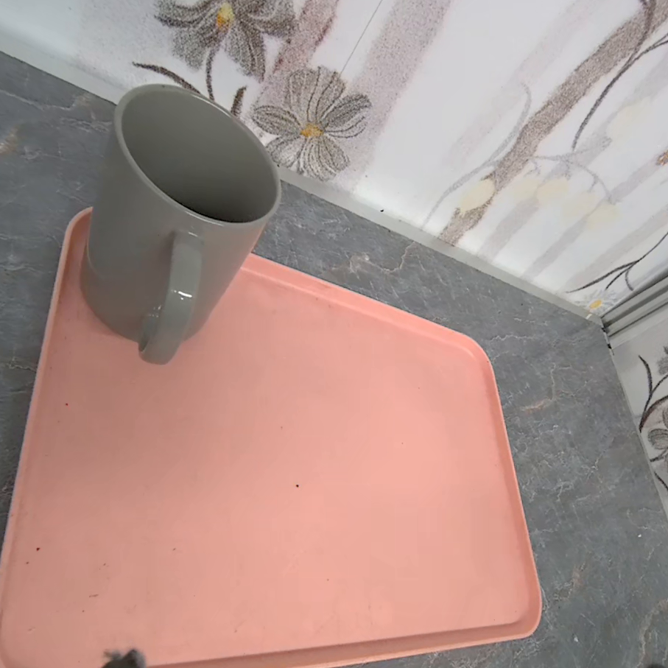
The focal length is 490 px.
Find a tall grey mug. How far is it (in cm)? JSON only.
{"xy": [177, 252], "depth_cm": 22.7}
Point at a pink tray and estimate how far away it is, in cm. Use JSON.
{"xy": [265, 512], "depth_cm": 31.2}
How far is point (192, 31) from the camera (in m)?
0.381
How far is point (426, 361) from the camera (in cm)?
47.0
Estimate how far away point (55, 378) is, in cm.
26.8
